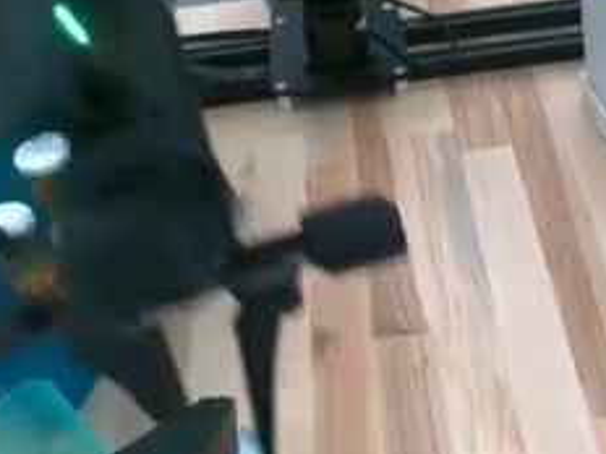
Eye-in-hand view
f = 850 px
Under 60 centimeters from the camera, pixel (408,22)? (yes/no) no
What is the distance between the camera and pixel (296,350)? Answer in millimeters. In camera coordinates, pixel (296,350) has a depth of 602 millimeters.
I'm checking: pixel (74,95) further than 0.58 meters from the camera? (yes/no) no
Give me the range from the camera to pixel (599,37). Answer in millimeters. Looking through the camera, pixel (599,37) is about 660 millimeters away.
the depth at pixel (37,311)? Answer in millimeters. Looking through the camera, pixel (37,311) is about 336 millimeters away.
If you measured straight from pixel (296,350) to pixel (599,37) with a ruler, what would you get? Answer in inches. Measured in 3D, the distance from pixel (296,350) to pixel (599,37) is 13.4 inches.
